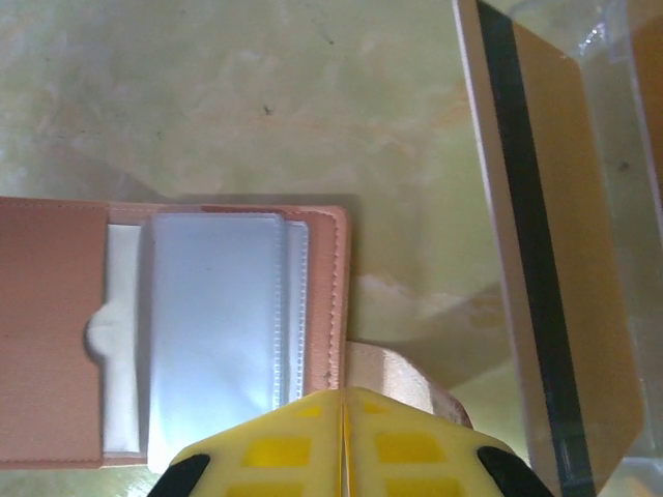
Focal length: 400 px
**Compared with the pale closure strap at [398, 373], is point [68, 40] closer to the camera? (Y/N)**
N.

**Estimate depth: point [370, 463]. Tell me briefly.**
Around 6.1 cm.

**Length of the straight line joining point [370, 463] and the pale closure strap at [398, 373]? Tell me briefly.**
About 6.0 cm, straight-line.

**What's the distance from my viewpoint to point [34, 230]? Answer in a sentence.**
I'd estimate 15.3 cm.

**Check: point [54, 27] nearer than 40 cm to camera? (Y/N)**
Y.

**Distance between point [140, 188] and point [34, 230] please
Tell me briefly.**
Looks like 4.1 cm.

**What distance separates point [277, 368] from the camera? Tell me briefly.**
Somewhere near 13.0 cm.

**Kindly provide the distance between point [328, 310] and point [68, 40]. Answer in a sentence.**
The distance is about 18.0 cm.

